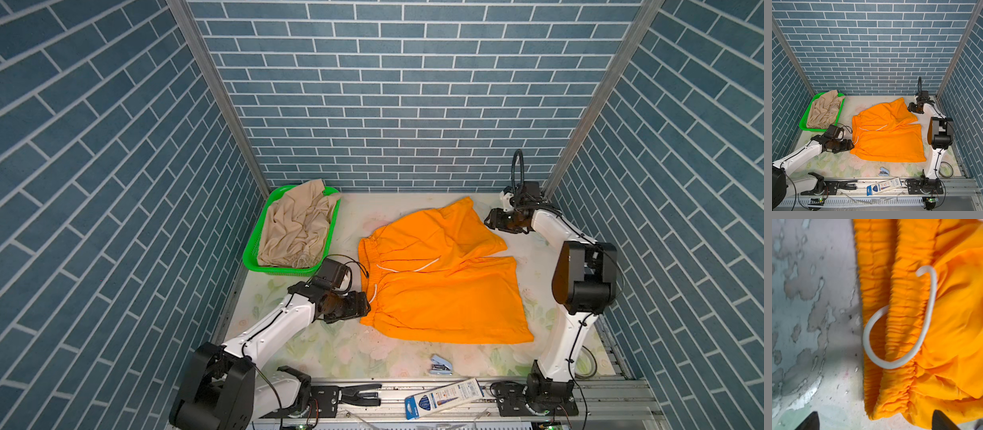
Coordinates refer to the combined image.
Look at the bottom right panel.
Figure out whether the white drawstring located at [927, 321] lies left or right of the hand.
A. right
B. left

A

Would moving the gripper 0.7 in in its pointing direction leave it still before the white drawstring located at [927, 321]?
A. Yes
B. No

A

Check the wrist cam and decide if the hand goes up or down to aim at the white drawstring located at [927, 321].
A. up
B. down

A

